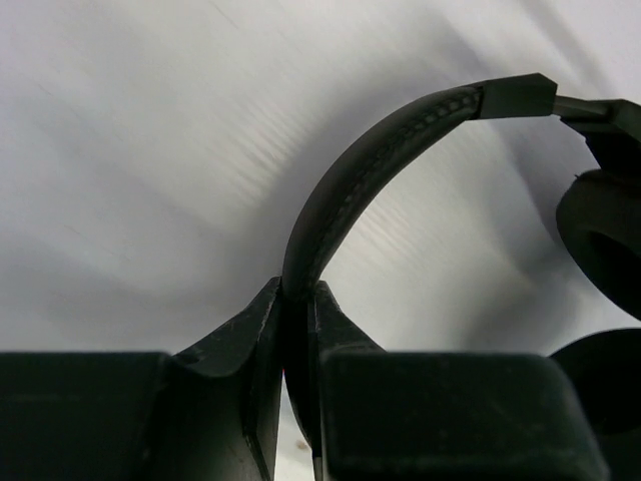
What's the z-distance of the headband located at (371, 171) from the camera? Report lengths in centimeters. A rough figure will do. 12 centimeters.
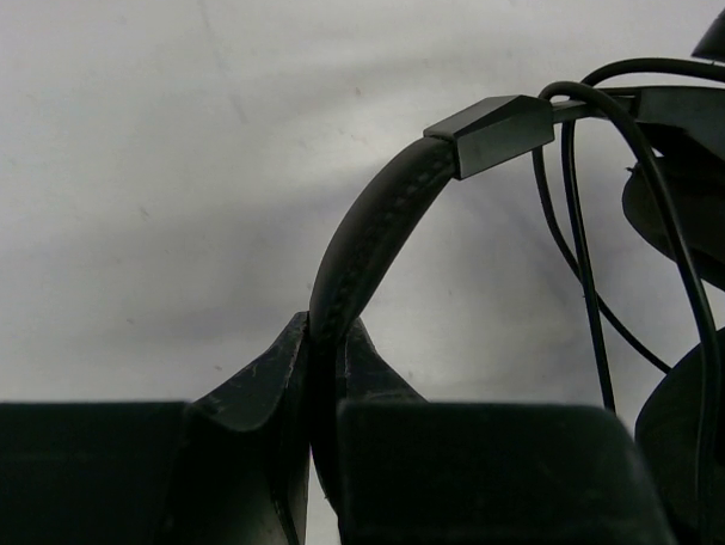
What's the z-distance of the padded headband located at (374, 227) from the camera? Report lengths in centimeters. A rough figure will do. 11 centimeters.
